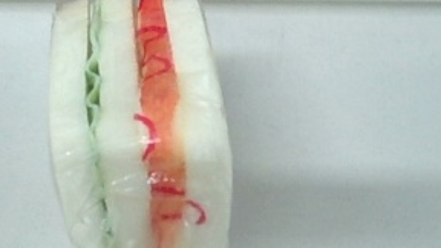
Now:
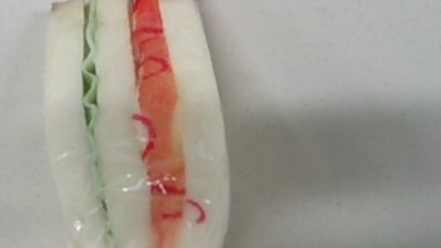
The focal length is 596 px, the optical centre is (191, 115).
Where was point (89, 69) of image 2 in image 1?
moved
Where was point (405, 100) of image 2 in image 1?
[320, 195]
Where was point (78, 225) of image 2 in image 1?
moved
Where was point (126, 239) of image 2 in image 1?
moved
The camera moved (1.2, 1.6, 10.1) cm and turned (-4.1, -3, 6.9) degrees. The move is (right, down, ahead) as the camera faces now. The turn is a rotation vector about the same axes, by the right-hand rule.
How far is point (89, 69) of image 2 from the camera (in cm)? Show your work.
Match in image 1: it moved, so can't triangulate
Estimated depth ≈ 16.3 cm
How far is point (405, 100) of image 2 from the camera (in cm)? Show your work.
Match in image 1: (320, 195)
Lens distortion: small
Without the rotation = (320, 195) rotated by (4.1, 3, -6.9) degrees = (358, 135)
Parallax in x = 358 - 405 = -47 px
Pixels from centre = 358 - 191 = 167 px
Depth = (focal length × move right - pixels from centre × move ahead) / parallax = (596 × 1.2 - 167 × 10.1) / (-47) = (715.2 - 1686.7) / (-47) = -971.5 / (-47) = 20.7 cm
